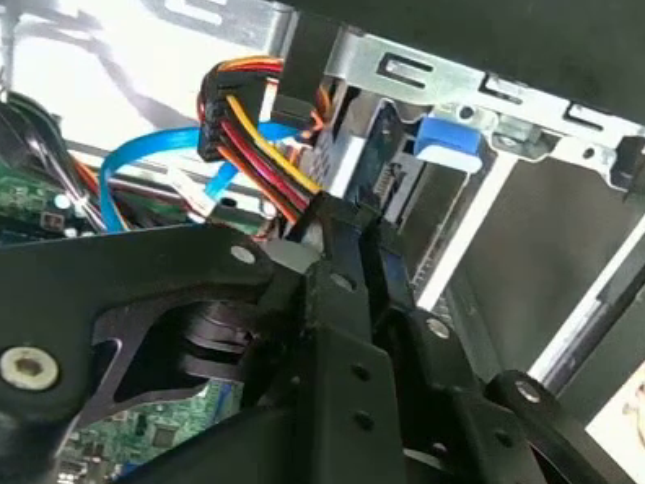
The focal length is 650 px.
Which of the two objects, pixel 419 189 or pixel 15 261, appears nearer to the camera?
pixel 15 261

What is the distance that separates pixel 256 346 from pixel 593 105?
9.4cm

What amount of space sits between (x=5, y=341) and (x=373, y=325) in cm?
7.9

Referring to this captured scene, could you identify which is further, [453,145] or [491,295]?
[491,295]

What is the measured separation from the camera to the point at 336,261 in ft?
0.433

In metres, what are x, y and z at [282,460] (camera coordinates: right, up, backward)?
(-0.005, -0.028, -0.080)

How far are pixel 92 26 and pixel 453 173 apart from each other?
0.674 ft

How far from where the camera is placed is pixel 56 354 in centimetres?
7.4

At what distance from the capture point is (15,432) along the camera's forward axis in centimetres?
6.5

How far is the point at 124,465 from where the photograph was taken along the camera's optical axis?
0.454 m

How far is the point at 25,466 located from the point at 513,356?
0.719 feet

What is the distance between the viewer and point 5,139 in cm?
20.6

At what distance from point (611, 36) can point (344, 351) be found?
0.094m

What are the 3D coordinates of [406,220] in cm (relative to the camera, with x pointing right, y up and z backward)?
(2.4, 0.6, -18.7)

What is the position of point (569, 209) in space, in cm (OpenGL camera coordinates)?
(9.1, 1.2, -24.0)

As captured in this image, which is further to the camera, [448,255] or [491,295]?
[491,295]

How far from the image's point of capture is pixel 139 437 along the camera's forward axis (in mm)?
439

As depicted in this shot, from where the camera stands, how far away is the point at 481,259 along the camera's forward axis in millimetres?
307

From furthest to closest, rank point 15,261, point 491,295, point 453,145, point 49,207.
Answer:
point 49,207 > point 491,295 > point 453,145 > point 15,261

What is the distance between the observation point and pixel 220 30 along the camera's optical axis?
0.139 m

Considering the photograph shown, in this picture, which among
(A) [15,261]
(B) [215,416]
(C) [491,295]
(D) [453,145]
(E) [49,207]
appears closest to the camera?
(A) [15,261]

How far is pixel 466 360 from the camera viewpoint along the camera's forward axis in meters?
0.123
